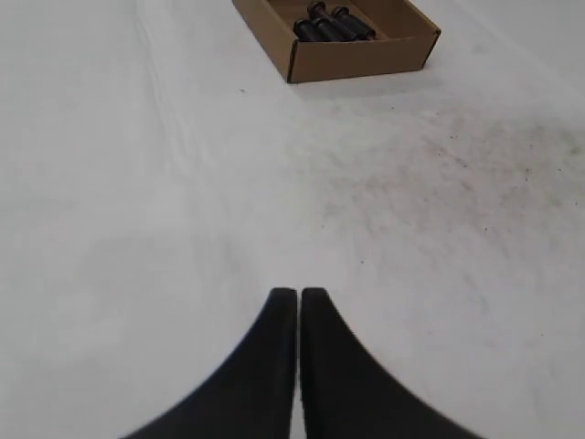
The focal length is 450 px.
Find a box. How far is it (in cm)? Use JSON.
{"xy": [361, 57], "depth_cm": 39.8}
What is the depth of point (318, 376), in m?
0.078
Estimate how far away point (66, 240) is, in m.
0.242
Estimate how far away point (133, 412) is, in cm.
19.2
